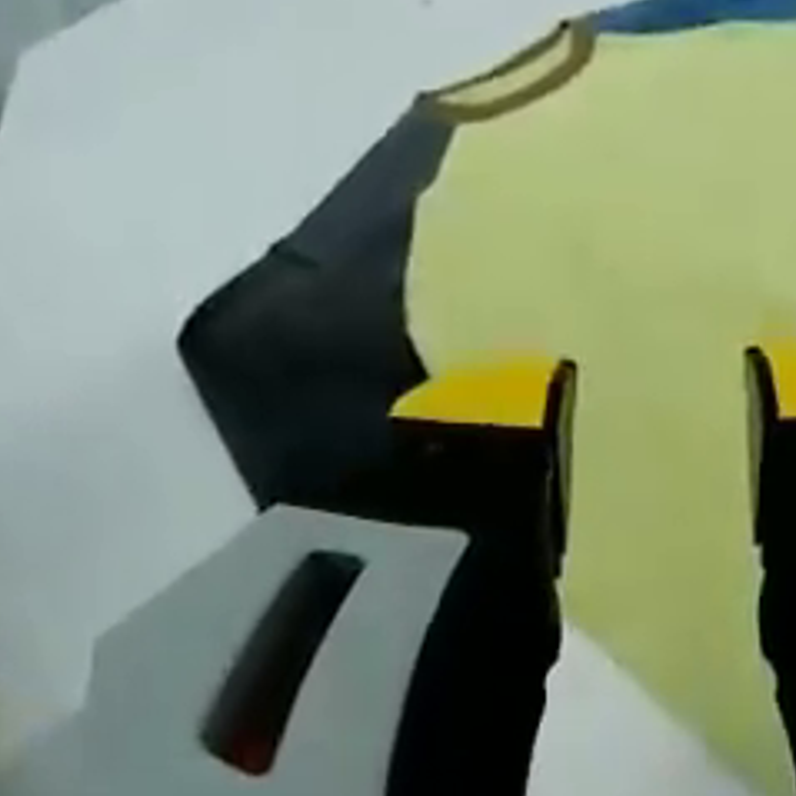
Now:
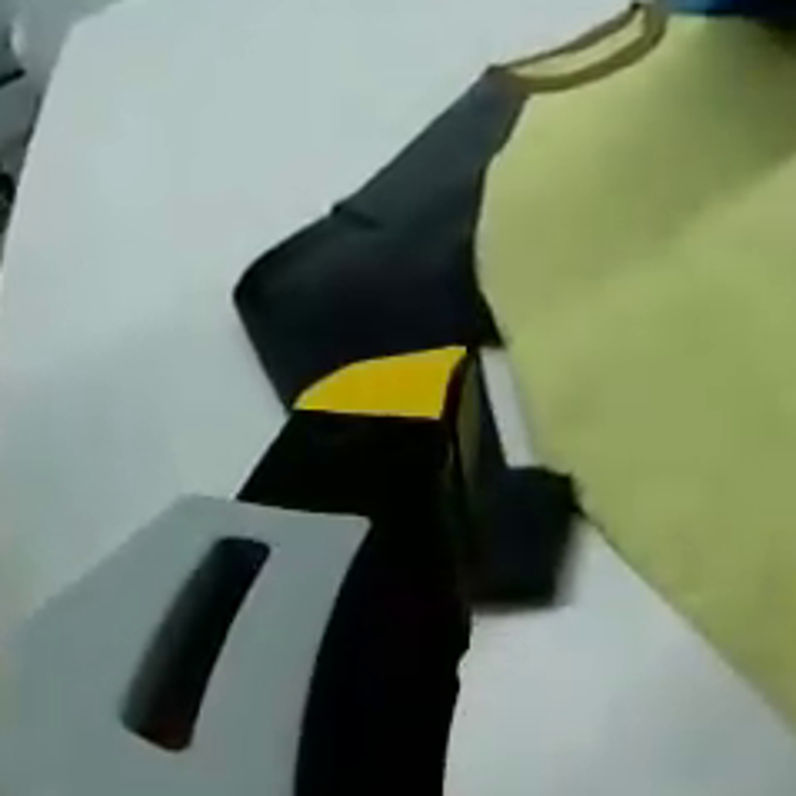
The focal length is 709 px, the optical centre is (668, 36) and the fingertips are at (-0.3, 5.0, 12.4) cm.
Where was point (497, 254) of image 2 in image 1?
[426, 295]
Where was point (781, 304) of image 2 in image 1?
[708, 337]
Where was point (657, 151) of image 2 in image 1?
[586, 180]
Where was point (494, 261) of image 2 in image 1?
[422, 303]
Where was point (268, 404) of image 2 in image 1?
[217, 452]
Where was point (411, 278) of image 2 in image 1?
[345, 320]
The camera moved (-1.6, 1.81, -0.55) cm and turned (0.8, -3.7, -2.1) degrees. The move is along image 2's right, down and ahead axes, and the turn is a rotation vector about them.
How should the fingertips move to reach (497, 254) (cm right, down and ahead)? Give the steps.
Same point in image 1: (426, 295)
Lens distortion: too large to triangulate
Depth by eye ≈ 29.6 cm
Right of the camera ≈ -7.5 cm
Down from the camera ≈ 9.7 cm
From the fingertips = (right, down, depth) − fingertips = (-7.5, 9.7, 29.6) − (-0.3, 5.0, 12.4) = (-7.2, 4.7, 17.2) cm
Would the fingertips close on that exact spot? no
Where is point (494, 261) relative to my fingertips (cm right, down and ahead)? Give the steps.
Same point in image 1: (422, 303)
Lens distortion: too large to triangulate
Depth by eye ≈ 29.1 cm
Right of the camera ≈ -7.6 cm
Down from the camera ≈ 9.8 cm
From the fingertips = (right, down, depth) − fingertips = (-7.6, 9.8, 29.1) − (-0.3, 5.0, 12.4) = (-7.3, 4.8, 16.7) cm
Would the fingertips close on that exact spot? no
